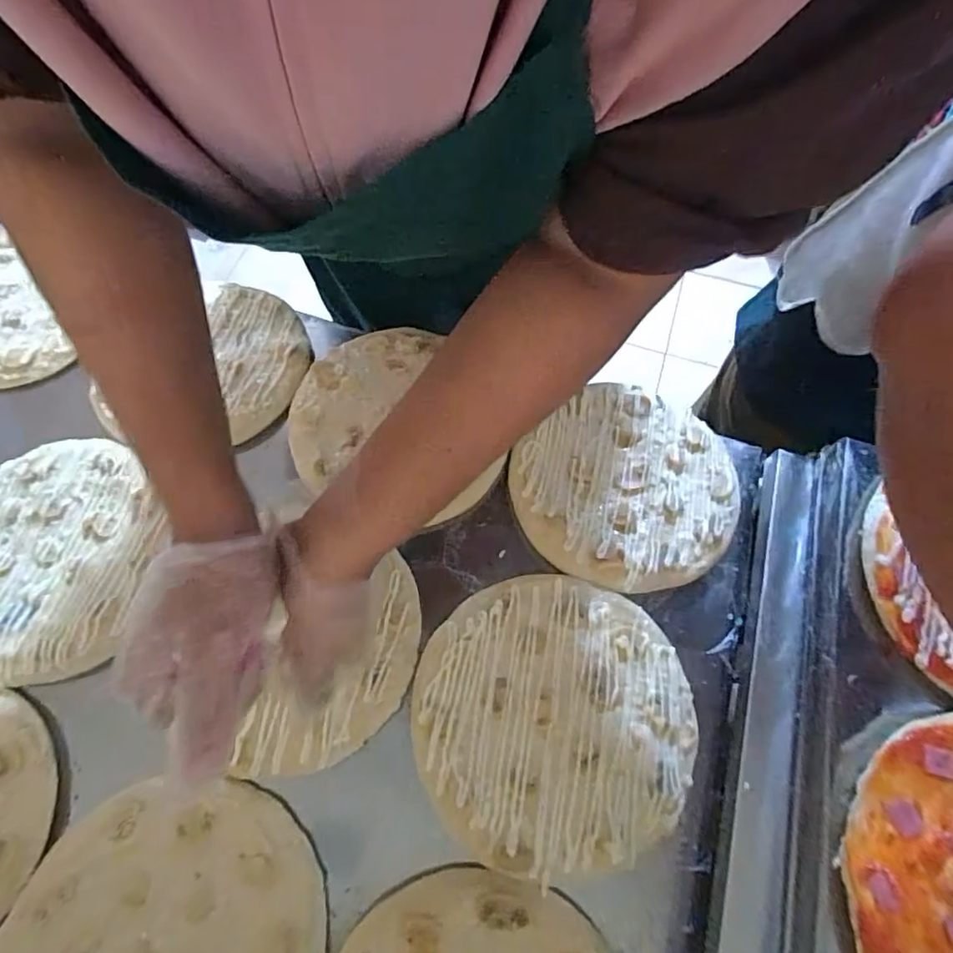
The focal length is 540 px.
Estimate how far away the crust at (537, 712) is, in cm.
39.7
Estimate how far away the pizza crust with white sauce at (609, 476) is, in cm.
47.3
